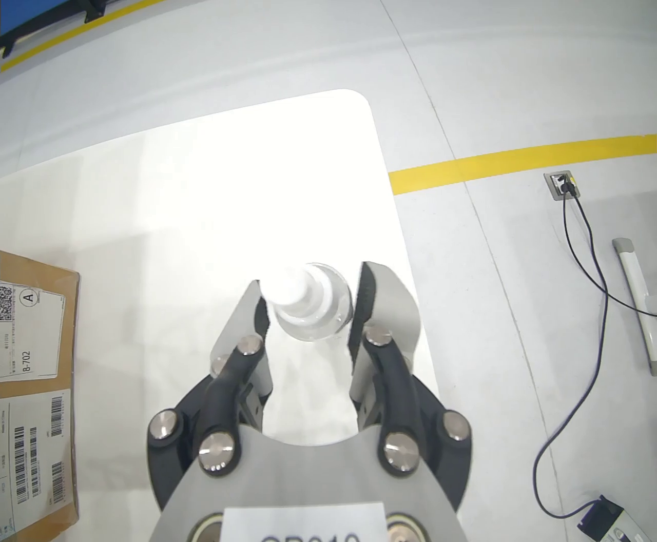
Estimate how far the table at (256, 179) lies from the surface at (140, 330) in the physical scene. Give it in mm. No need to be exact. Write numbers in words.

One hundred seventy-four millimetres.

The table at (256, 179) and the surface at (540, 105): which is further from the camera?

The surface at (540, 105).

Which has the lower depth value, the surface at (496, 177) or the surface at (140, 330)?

The surface at (140, 330).

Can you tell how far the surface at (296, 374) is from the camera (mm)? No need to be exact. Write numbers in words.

Two hundred seven millimetres.

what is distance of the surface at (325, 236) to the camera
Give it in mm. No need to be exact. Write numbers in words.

Two hundred twenty-nine millimetres.

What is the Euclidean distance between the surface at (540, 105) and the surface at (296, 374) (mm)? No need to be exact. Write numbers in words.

One thousand five hundred twelve millimetres.

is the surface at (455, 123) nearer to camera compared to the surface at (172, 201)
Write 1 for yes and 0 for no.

0

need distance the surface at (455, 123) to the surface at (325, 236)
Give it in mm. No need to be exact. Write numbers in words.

One thousand one hundred eight millimetres.

